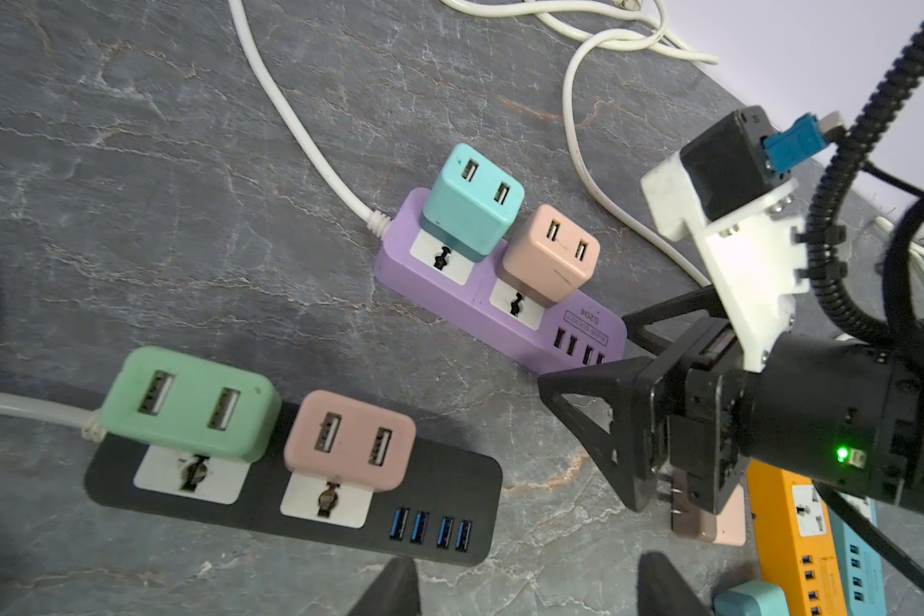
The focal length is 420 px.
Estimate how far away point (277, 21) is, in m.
0.256
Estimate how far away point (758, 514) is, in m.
0.327
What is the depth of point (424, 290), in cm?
23.5
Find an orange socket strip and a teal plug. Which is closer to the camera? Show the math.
Orange socket strip: at (790, 518), depth ≈ 30.6 cm
Teal plug: at (469, 212), depth ≈ 20.5 cm
Depths: 20.5 < 30.6
Closer: teal plug
